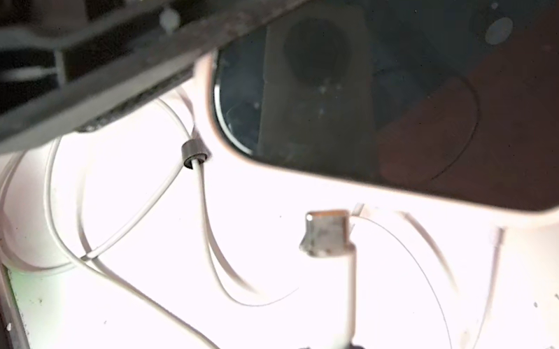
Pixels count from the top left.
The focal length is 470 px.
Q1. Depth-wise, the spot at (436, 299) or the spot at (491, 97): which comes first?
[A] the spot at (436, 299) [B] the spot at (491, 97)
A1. B

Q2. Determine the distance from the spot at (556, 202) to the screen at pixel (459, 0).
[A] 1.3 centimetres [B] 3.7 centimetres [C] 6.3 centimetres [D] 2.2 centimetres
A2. B

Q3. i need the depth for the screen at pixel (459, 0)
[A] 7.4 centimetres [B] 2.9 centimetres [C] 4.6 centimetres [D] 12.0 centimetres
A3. A

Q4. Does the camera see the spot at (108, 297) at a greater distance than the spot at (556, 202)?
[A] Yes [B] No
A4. A

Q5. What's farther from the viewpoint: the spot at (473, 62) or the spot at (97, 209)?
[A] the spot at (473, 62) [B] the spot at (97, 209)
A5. B

